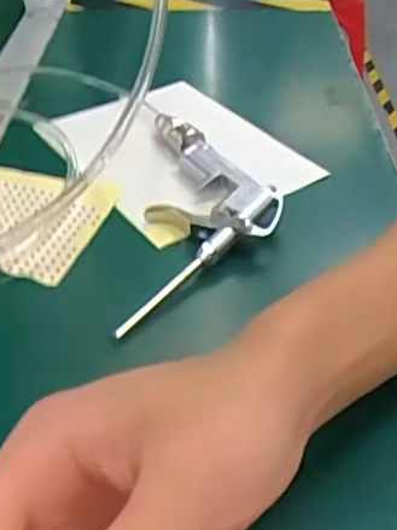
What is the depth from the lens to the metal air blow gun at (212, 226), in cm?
44.7
